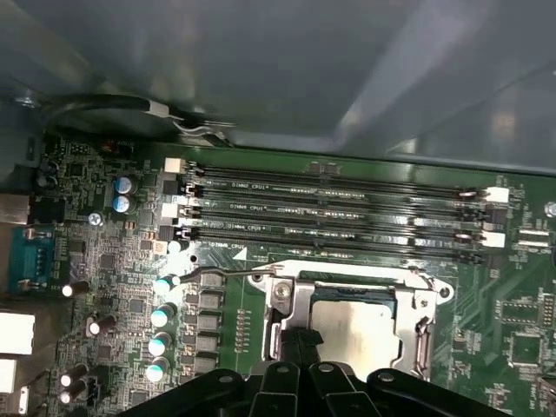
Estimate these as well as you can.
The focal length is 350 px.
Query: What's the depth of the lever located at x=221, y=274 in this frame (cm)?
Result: 17 cm.
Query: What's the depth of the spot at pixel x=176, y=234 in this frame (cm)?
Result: 16 cm.
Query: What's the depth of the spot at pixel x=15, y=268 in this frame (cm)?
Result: 16 cm.
